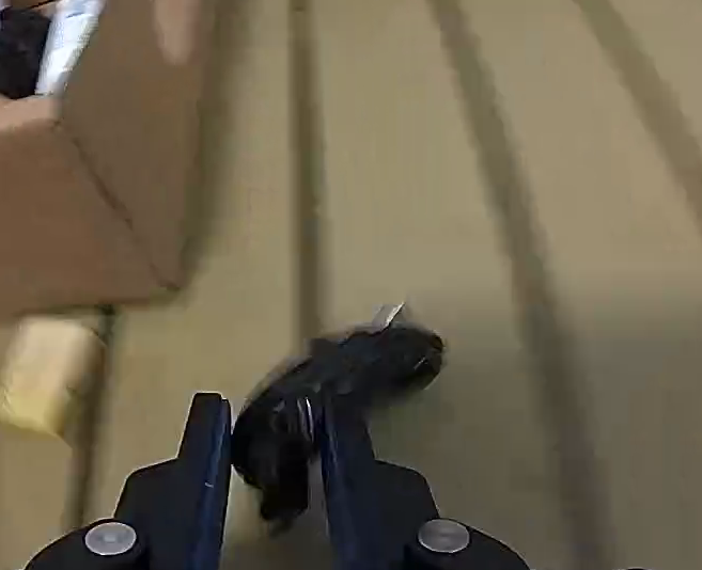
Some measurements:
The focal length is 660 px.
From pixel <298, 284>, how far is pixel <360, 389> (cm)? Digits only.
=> 5.0
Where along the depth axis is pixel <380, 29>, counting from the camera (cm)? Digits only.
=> 23.6
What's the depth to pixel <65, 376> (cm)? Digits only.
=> 15.8
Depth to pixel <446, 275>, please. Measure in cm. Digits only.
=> 17.0
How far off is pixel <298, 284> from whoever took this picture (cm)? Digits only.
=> 17.6
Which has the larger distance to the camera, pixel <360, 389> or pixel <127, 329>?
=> pixel <127, 329>
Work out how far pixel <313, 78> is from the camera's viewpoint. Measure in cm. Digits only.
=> 22.5
